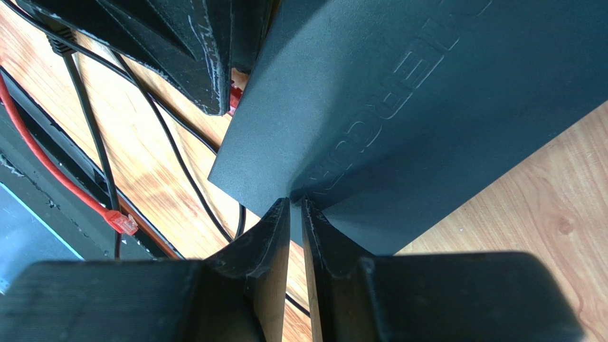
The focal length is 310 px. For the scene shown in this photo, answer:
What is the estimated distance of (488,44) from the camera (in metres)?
0.091

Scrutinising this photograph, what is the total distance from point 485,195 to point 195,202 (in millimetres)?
185

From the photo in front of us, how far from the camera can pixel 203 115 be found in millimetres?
180

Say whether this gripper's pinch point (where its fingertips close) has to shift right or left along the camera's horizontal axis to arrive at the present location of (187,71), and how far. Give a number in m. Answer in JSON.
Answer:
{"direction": "left", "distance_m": 0.041}

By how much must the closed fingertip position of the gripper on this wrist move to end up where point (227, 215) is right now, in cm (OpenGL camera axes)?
(-5.1, -1.6, -7.1)

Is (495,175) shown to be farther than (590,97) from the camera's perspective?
Yes

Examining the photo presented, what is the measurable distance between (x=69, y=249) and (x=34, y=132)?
15.9cm

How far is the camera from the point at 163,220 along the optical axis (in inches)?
10.09

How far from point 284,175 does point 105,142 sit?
165mm

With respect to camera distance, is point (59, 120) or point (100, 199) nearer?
point (59, 120)

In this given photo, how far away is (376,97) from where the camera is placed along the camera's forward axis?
4.39 inches

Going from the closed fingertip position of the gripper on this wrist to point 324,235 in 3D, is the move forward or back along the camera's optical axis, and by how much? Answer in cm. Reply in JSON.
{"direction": "back", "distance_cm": 5.5}

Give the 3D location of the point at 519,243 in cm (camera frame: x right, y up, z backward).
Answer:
(10.6, -3.5, -14.6)

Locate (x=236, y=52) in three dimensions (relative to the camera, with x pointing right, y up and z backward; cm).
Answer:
(-2.9, 5.4, -14.0)

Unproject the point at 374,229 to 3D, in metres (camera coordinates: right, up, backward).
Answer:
(0.035, -0.028, -0.144)

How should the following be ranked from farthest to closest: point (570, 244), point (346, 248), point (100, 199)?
point (100, 199) > point (570, 244) > point (346, 248)

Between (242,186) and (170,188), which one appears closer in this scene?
(242,186)

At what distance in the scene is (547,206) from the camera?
0.133 metres

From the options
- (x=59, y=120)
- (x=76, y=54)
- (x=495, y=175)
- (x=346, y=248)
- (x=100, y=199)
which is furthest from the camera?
(x=100, y=199)

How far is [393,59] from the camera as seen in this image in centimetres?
10.3

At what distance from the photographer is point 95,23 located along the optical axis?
9.7 centimetres

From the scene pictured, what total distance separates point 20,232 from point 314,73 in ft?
1.501

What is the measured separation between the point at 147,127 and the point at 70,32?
68mm

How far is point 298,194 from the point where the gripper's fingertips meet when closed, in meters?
0.005

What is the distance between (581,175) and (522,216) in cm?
2.8

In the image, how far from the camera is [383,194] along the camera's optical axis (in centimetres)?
13.2

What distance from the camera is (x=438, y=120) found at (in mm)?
108
